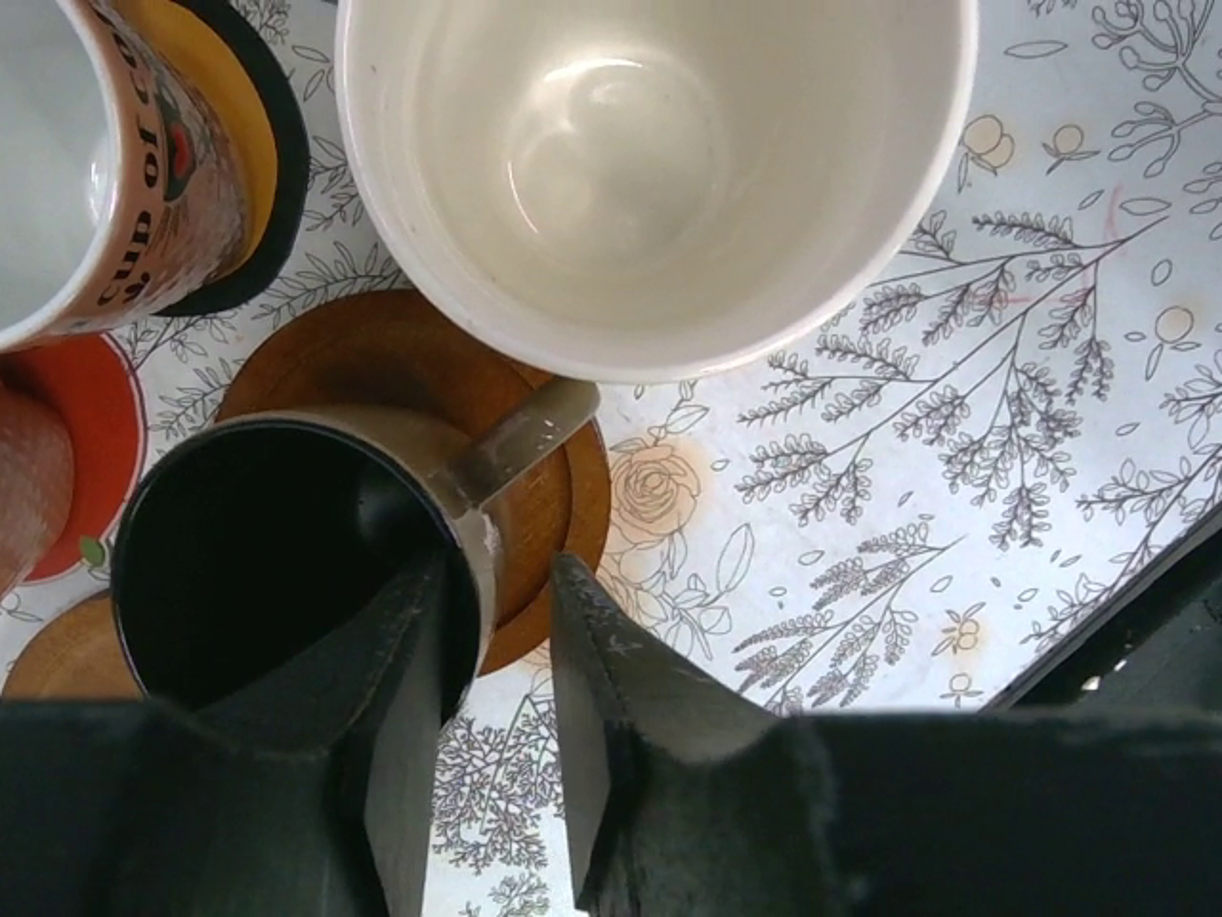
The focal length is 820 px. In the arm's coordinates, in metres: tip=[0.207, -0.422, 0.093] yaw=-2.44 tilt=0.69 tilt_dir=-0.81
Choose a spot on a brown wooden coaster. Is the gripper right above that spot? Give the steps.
Brown wooden coaster: at (371, 352)
Spot straight below the gripper: (496, 570)
Gap right in the image ≈ -0.036 m
Gap up in the image ≈ 0.036 m
Image right, in the arm's axes = (cos(yaw), sin(yaw)) = (cos(-2.44), sin(-2.44)) = (-0.764, -0.645)
Image up, in the arm's axes = (-sin(yaw), cos(yaw)) = (0.645, -0.764)
Move = gap right × image right + gap up × image up = -0.036 × (-0.764, -0.645) + 0.036 × (0.645, -0.764) = (0.051, -0.004) m
Goal = tip + move = (0.207, -0.422) + (0.051, -0.004) = (0.258, -0.426) m
Distance to move = √(0.051² + (-0.004)²) = 0.051 m
Lined up (within 0.02 m)? 0.051 ≥ 0.02, so no
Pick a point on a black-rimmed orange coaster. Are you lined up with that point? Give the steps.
Black-rimmed orange coaster: at (270, 138)
Spot straight below the gripper: (496, 570)
Gap right in the image ≈ -0.062 m
Gap up in the image ≈ 0.089 m
Image right, in the arm's axes = (cos(yaw), sin(yaw)) = (cos(-2.44), sin(-2.44)) = (-0.764, -0.645)
Image up, in the arm's axes = (-sin(yaw), cos(yaw)) = (0.645, -0.764)
Move = gap right × image right + gap up × image up = -0.062 × (-0.764, -0.645) + 0.089 × (0.645, -0.764) = (0.105, -0.028) m
Goal = tip + move = (0.207, -0.422) + (0.105, -0.028) = (0.312, -0.450) m
Distance to move = √(0.105² + (-0.028)²) = 0.109 m
Lined up (within 0.02 m)? 0.109 ≥ 0.02, so no
